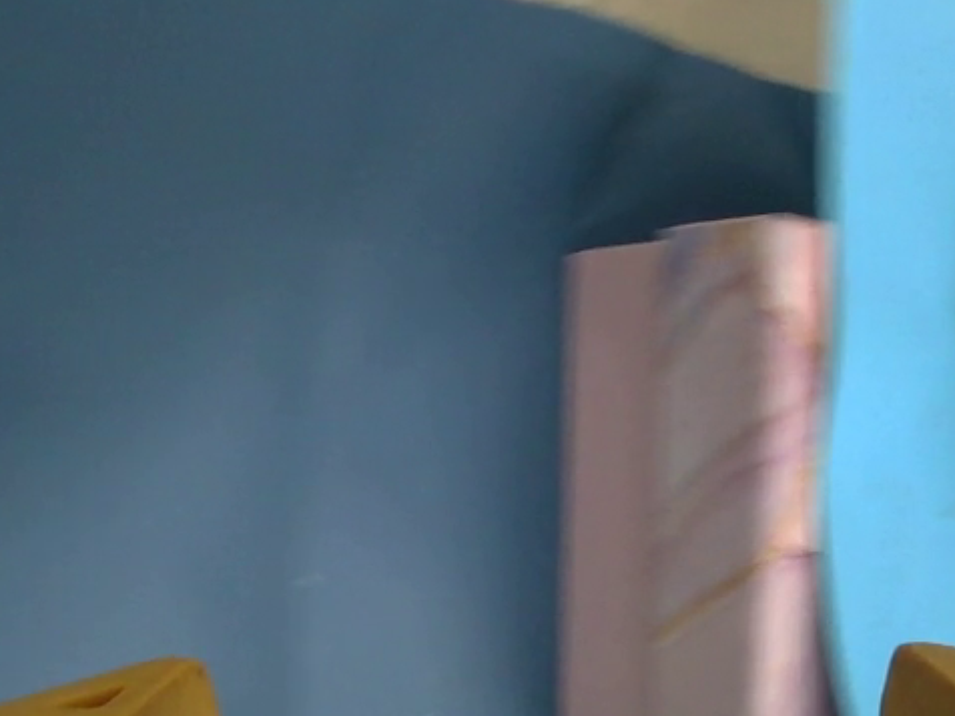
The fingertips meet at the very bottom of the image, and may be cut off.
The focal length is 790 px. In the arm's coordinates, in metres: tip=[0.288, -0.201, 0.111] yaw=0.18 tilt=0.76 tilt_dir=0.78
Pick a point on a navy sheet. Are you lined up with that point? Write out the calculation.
Navy sheet: at (265, 364)
Going straight down, the gripper lands at: (270, 539)
Offset right in the image: about -0.001 m
Offset up in the image: about 0.038 m
Image right, in the arm's axes = (cos(yaw), sin(yaw)) = (cos(0.18), sin(0.18)) = (0.984, 0.179)
Image up, in the arm's axes = (-sin(yaw), cos(yaw)) = (-0.179, 0.984)
Move = offset right * image right + offset up * image up = -0.001 * (0.984, 0.179) + 0.038 * (-0.179, 0.984) = (-0.008, 0.037) m
Goal = tip + move = (0.288, -0.201) + (-0.008, 0.037) = (0.280, -0.164) m
Distance to move = sqrt((-0.008)^2 + 0.037^2) = 0.038 m
Lined up (within 0.02 m)? 0.038 >= 0.02, so no
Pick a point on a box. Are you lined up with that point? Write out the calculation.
Box: at (705, 526)
Going straight down, the gripper lands at: (270, 539)
Offset right in the image: about 0.076 m
Offset up in the image: about 0.003 m
Image right, in the arm's axes = (cos(yaw), sin(yaw)) = (cos(0.18), sin(0.18)) = (0.984, 0.179)
Image up, in the arm's axes = (-sin(yaw), cos(yaw)) = (-0.179, 0.984)
Move = offset right * image right + offset up * image up = 0.076 * (0.984, 0.179) + 0.003 * (-0.179, 0.984) = (0.074, 0.017) m
Goal = tip + move = (0.288, -0.201) + (0.074, 0.017) = (0.362, -0.184) m
Distance to move = sqrt(0.074^2 + 0.017^2) = 0.076 m
Lined up (within 0.02 m)? 0.076 >= 0.02, so no
